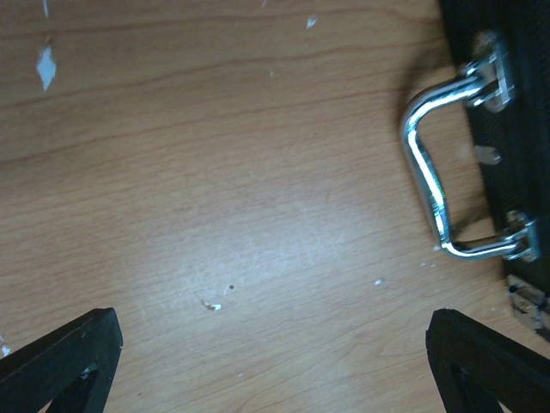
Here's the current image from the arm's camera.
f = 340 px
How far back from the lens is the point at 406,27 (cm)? 15.0 cm
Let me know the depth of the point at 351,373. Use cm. 21.4 cm
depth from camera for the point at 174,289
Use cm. 15.8 cm
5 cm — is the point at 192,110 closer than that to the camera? no
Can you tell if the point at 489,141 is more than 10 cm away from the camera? yes
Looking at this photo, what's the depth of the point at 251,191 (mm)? 154 mm
